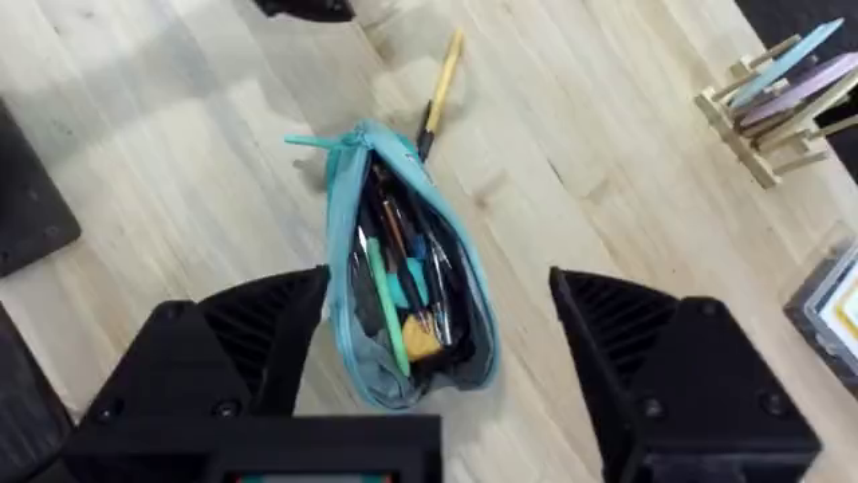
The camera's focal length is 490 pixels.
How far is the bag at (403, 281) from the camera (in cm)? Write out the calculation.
True span ~ 21.8 cm
Edges: (364, 120), (430, 389)
Apparent span = sqrt((430 - 364)**2 + (389 - 120)**2) = 277 px
Depth = focal length * true span / apparent span = 490 * 21.8 / 277 = 38.6 cm
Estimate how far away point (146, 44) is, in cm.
41.8
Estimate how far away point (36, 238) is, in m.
0.37
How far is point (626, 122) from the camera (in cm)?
50.8
